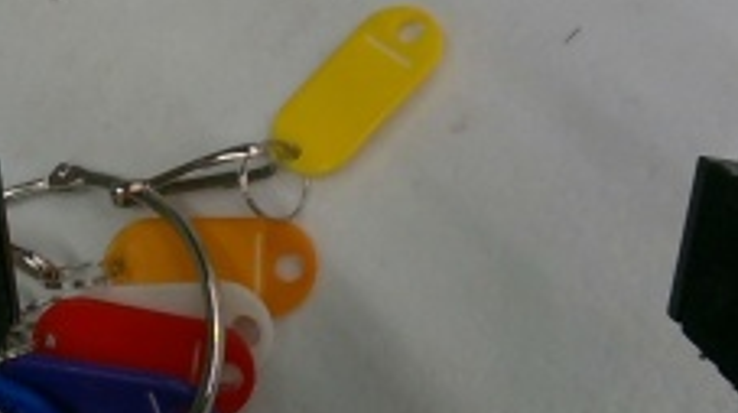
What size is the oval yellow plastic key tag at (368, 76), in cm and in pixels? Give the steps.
True span: about 4.8 cm
Endpoints: (286, 163), (427, 14)
Span in pixels = sqrt((427 - 286)^2 + (163 - 14)^2) = 205 px
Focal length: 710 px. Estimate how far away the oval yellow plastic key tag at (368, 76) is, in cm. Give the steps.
Distance from the camera = focal length * true span / span in pixels = 710 * 4.8 / 205 = 16.6 cm
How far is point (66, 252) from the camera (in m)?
0.169
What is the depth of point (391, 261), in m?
0.151
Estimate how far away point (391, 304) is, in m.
0.149
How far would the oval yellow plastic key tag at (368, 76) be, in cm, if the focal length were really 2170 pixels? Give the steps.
Distance from the camera = focal length * true span / span in pixels = 2170 * 4.8 / 205 = 50.8 cm
